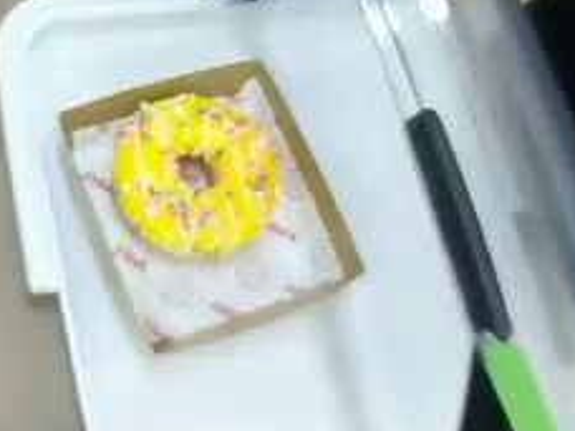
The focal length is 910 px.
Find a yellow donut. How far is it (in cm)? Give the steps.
Position in the image: (197, 165)
Edges: (114, 175), (278, 175)
Apparent size = 278 − 114 = 164 px
Actual size ≈ 9.2 cm
Distance = focal length × actual size ÷ apparent size = 910 × 9.2 ÷ 164 = 51.0 cm
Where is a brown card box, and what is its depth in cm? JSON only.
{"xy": [220, 79], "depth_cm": 53.2}
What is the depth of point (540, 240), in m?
0.356
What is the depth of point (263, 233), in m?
0.507
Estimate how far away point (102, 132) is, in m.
0.505
